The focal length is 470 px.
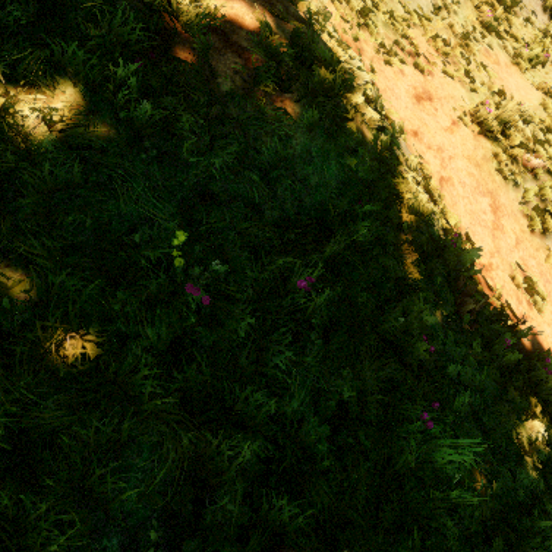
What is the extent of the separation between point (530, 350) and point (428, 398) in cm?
356

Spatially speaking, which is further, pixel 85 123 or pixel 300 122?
pixel 300 122

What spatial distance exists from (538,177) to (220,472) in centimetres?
781

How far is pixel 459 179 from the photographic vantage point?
6.93 m

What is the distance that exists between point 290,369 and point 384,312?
111 centimetres

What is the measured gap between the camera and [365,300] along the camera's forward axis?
126 inches

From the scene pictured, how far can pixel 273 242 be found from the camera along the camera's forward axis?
9.47 ft

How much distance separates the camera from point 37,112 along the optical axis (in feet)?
7.62

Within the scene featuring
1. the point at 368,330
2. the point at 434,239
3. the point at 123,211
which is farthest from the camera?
the point at 434,239

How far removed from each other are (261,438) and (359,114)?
9.64 feet

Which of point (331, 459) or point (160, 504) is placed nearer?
point (160, 504)

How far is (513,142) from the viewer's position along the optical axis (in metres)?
8.05

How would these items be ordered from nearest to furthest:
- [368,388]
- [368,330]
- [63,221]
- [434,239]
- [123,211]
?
[63,221] < [123,211] < [368,388] < [368,330] < [434,239]

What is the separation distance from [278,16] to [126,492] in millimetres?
3462

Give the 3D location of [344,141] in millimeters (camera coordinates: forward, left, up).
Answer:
(3600, -532, 1057)

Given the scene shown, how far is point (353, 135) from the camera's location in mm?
3745

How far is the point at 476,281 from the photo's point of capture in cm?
530

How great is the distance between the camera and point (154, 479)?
2.09 m

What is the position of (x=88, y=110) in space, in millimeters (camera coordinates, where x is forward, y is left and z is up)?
(2511, 1039, 920)

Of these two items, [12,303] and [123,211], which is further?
[123,211]

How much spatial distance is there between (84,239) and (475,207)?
6.03 metres

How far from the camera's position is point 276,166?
9.88ft

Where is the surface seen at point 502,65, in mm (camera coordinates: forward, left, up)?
(9327, -4581, 4286)
